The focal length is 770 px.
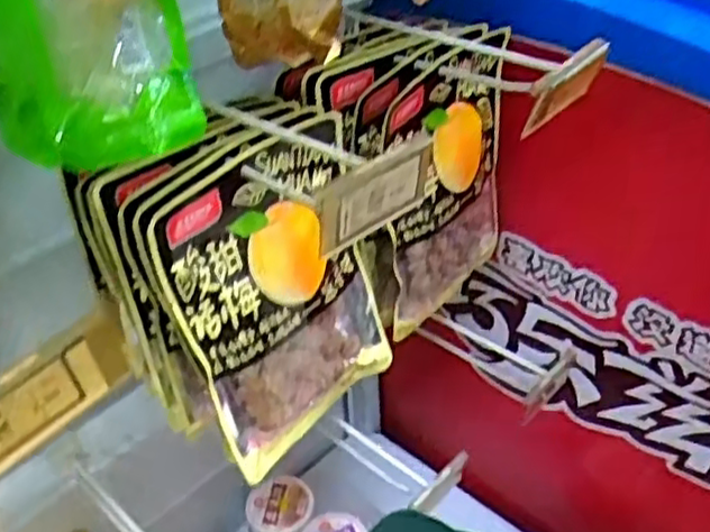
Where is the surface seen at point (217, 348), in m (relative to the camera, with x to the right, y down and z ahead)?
(-0.095, 0.057, 0.533)

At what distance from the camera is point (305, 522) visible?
1.037 metres

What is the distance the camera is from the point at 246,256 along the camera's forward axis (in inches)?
20.84

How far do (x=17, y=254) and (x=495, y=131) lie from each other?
45.2 centimetres

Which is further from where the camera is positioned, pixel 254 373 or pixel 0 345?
pixel 0 345

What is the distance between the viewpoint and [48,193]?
0.629 metres

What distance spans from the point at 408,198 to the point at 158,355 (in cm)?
25.5

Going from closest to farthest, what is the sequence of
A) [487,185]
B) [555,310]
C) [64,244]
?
1. [64,244]
2. [487,185]
3. [555,310]

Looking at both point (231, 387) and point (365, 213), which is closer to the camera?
point (365, 213)

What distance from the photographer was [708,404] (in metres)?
0.771

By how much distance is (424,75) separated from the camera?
62.5 cm

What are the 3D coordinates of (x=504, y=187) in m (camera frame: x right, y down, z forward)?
(0.160, -0.083, 0.825)

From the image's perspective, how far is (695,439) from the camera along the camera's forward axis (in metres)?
0.806

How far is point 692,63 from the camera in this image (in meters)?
0.622

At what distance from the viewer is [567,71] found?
1.763 ft

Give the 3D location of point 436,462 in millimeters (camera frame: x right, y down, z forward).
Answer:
(132, 319, 1251)

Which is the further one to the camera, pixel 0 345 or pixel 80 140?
pixel 0 345

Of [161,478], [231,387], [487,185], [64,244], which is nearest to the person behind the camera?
[231,387]

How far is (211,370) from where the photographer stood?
541mm

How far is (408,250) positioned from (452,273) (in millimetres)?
101

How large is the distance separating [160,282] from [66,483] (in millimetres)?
484

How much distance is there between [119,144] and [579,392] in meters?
0.667

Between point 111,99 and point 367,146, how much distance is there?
0.260 meters
